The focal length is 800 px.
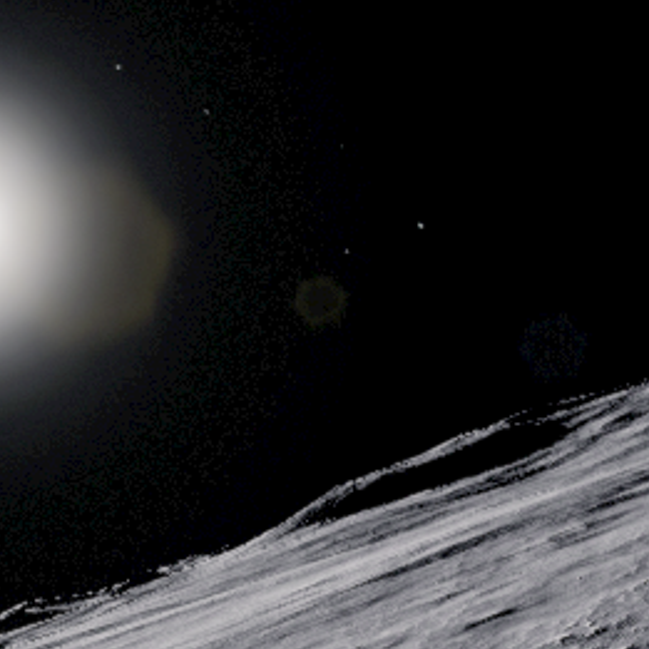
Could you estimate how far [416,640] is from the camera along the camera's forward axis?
888 centimetres

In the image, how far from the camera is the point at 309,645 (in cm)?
1173

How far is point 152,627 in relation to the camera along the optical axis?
3269 centimetres

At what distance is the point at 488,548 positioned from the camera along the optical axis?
16042mm

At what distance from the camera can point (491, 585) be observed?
35.4ft

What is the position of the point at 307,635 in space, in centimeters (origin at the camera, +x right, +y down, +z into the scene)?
(-18, 506, 1300)

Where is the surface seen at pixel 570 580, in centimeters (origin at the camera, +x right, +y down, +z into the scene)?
(288, 298, 888)

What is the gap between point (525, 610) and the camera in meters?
8.20

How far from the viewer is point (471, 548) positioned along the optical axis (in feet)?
57.5

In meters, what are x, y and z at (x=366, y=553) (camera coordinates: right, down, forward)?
(1.92, 9.24, 31.86)

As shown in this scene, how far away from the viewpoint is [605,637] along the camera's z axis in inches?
240

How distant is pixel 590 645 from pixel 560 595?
7.48 ft

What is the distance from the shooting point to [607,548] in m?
10.1
